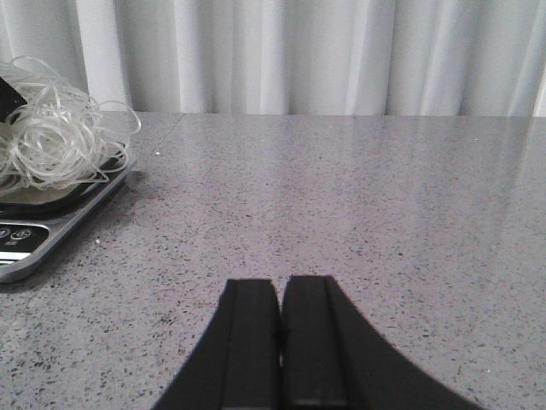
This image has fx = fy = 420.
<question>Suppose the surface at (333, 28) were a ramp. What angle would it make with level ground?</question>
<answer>89°</answer>
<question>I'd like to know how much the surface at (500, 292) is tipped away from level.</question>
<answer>0°</answer>
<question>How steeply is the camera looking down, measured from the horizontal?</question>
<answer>26°</answer>
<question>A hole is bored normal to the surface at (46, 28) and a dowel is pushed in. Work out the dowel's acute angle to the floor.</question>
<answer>2°</answer>
